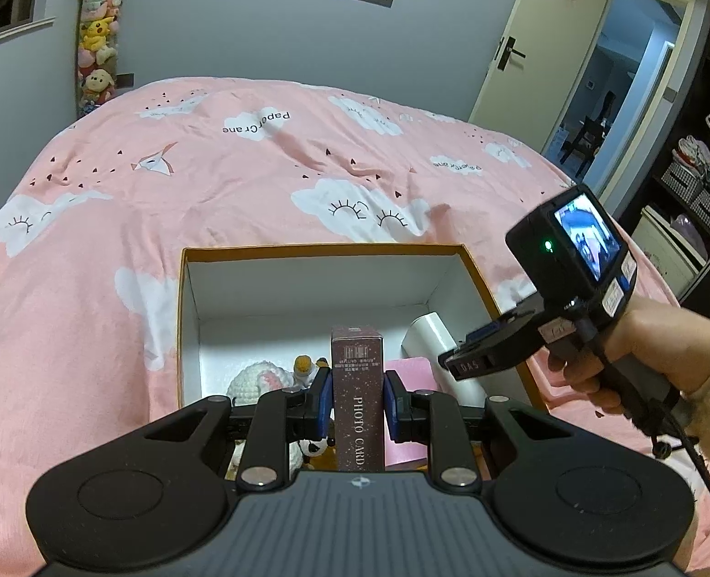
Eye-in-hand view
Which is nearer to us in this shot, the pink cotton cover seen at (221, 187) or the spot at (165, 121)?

In the comparison between the pink cotton cover seen at (221, 187) and the spot at (165, 121), the closer to the camera is the pink cotton cover seen at (221, 187).

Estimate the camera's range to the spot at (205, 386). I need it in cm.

The camera sees the spot at (205, 386) at a depth of 30.1 centimeters.

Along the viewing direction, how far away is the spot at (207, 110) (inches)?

The camera sees the spot at (207, 110) at a depth of 27.2 inches.

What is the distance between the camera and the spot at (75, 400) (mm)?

The distance between the lens and the spot at (75, 400) is 168 millimeters.

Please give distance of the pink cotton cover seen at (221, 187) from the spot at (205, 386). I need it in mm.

The actual distance between the pink cotton cover seen at (221, 187) and the spot at (205, 386) is close to 327 millimeters.

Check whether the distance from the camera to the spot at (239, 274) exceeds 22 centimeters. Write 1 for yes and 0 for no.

1

